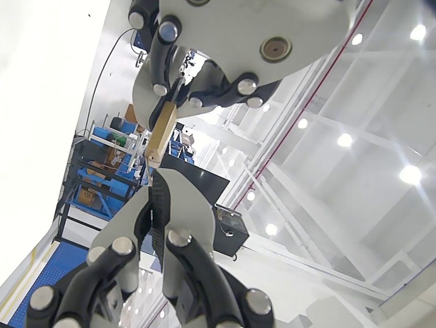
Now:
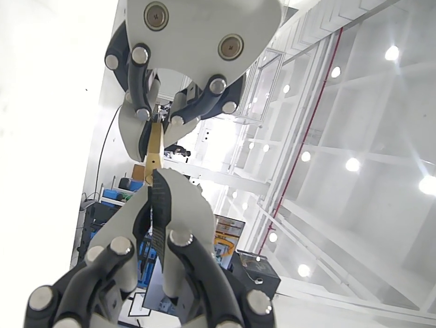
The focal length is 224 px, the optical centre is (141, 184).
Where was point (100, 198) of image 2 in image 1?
[90, 135]
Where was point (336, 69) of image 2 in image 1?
[359, 36]
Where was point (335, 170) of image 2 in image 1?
[326, 142]
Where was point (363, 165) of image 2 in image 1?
[355, 143]
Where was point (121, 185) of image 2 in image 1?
[112, 125]
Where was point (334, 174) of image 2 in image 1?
[324, 146]
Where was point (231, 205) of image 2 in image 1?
[218, 160]
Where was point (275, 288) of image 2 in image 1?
[242, 242]
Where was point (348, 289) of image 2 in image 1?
[306, 252]
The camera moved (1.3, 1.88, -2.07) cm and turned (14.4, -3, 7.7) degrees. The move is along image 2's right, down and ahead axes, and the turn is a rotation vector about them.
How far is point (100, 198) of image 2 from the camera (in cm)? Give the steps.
Same point in image 1: (90, 135)
Lens distortion: small
Corrected for the turn = (90, 135) rotated by (-14.4, 3, -7.7) degrees = (101, 198)
Disparity in x = 101 - 100 = 1 px, too small to triangulate
Depth ≈ 327.3 cm
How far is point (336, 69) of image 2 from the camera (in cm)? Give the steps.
Same point in image 1: (359, 36)
Lens distortion: too large to triangulate
Depth ≈ 496.7 cm
